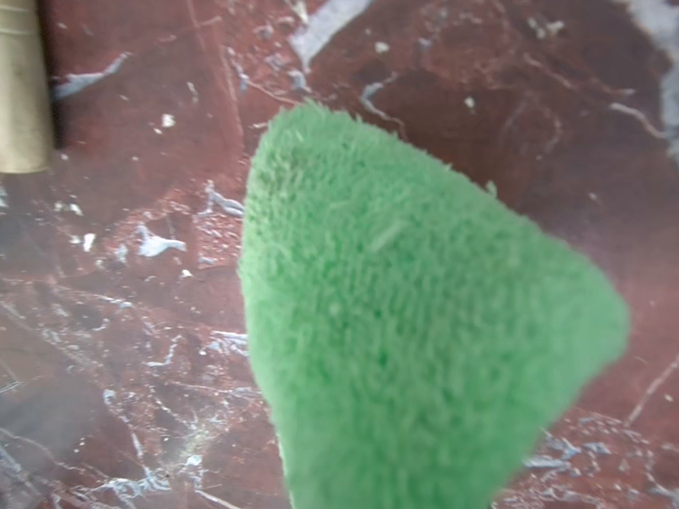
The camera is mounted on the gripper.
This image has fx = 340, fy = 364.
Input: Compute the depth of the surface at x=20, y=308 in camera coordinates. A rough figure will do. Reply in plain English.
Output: The distance between the lens and the surface at x=20, y=308 is 8 in.
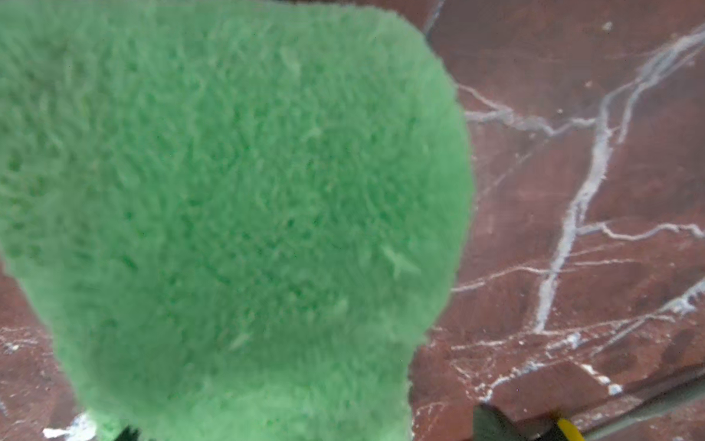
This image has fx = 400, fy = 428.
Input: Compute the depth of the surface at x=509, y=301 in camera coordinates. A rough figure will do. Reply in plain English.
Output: The distance between the lens and the surface at x=509, y=301 is 6 in.
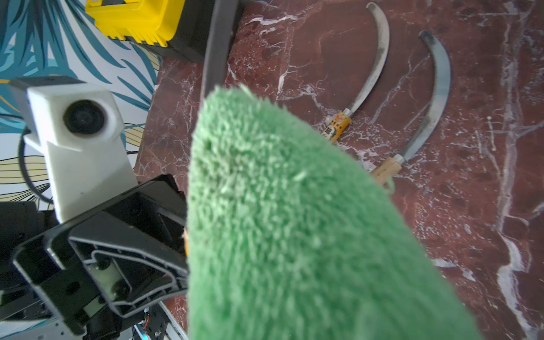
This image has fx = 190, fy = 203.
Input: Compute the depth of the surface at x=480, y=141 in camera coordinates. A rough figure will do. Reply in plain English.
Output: The distance between the lens and the surface at x=480, y=141 is 9 in.
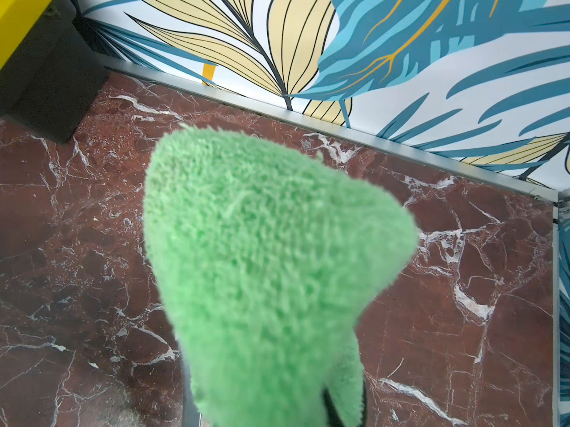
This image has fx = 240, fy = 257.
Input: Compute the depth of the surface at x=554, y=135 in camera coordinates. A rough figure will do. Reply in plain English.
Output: The distance between the lens and the surface at x=554, y=135 is 14 in.
